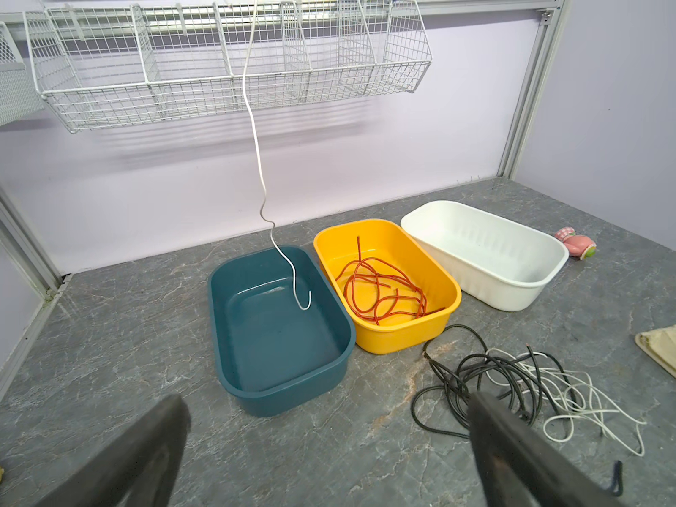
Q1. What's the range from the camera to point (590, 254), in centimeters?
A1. 54.5 cm

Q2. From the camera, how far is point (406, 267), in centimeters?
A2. 51.8 cm

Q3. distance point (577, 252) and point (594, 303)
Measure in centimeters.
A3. 11.0 cm

